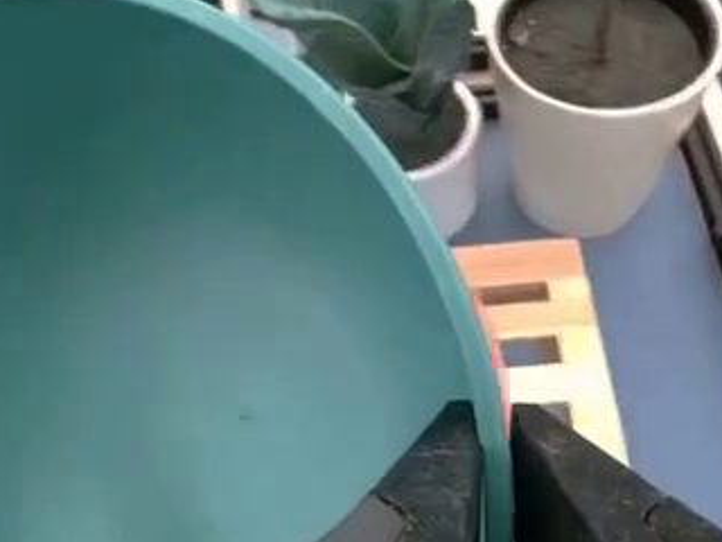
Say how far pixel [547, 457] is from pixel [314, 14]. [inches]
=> 13.3 inches
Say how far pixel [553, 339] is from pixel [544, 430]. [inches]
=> 7.7 inches
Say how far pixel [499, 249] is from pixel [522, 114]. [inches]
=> 5.8 inches
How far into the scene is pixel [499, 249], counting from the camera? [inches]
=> 11.9 inches
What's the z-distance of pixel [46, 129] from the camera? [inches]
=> 5.7 inches
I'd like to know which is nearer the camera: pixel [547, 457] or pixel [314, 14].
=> pixel [547, 457]
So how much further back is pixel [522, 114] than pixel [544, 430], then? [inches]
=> 13.0 inches
